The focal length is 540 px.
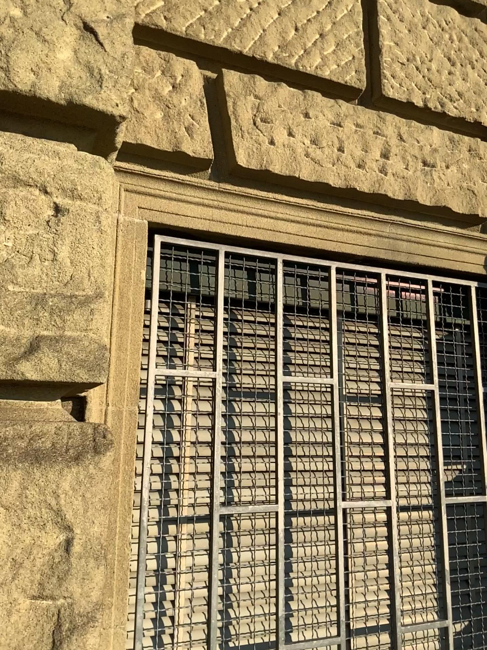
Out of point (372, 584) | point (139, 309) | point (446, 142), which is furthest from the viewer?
point (446, 142)

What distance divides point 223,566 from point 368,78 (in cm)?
162

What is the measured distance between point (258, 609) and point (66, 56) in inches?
58.7

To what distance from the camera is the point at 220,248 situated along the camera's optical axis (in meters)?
1.59

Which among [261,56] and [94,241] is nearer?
[94,241]

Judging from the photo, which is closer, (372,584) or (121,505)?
(121,505)

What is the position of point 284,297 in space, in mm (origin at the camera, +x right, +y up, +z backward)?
(130, 65, -1683)

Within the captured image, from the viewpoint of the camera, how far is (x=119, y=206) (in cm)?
142

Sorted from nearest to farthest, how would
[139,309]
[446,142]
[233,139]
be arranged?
[139,309]
[233,139]
[446,142]

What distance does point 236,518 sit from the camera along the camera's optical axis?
158 cm

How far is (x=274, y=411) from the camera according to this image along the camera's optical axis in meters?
1.60

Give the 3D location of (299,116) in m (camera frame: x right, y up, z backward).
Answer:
(0.17, 0.61, -1.64)

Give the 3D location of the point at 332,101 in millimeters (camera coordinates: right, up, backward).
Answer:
(284, 685, -1701)

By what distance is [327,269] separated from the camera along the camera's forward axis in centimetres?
176

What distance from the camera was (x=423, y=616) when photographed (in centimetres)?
178

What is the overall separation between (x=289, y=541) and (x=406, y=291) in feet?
3.03

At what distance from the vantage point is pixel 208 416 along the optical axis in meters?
1.60

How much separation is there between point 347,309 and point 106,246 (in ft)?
3.44

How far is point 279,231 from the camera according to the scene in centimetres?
163

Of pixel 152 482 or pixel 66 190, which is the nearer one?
pixel 66 190

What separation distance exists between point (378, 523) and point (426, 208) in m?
1.06

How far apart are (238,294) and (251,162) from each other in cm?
39

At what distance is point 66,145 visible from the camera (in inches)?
41.5
